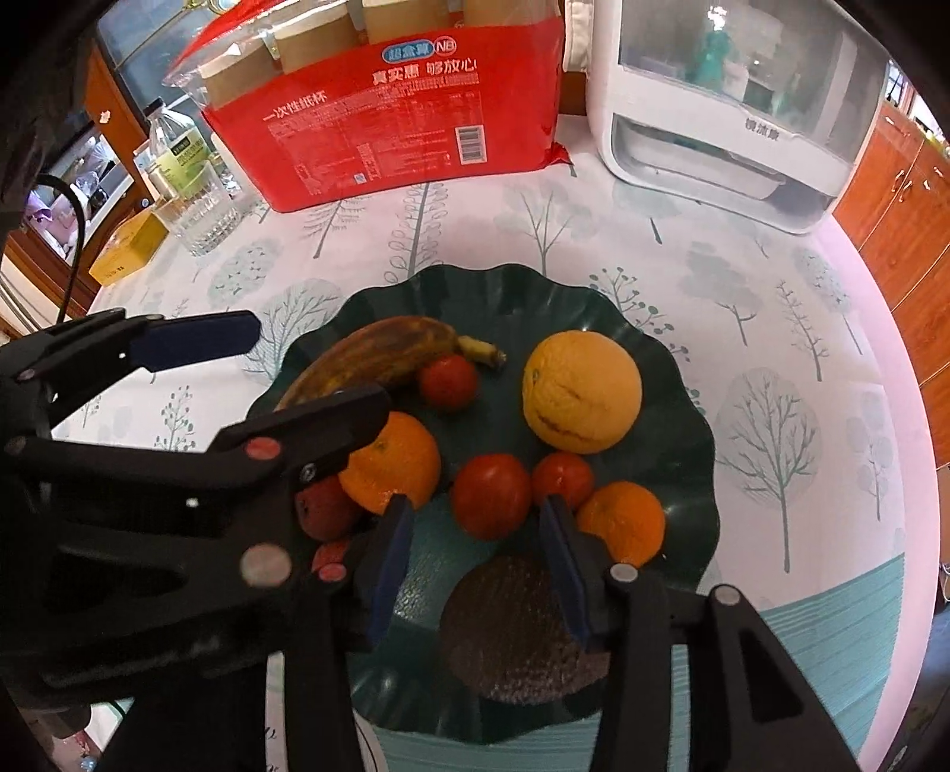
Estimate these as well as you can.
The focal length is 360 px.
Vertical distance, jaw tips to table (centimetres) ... 4
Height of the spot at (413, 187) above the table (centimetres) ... 0
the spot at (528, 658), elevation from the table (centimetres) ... 6
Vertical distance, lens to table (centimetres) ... 18
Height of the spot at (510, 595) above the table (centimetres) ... 6
